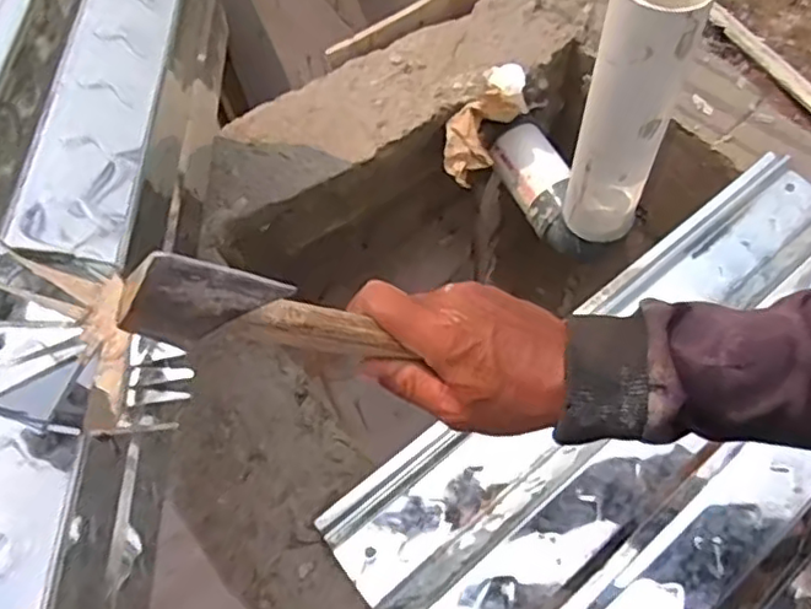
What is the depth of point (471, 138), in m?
0.808
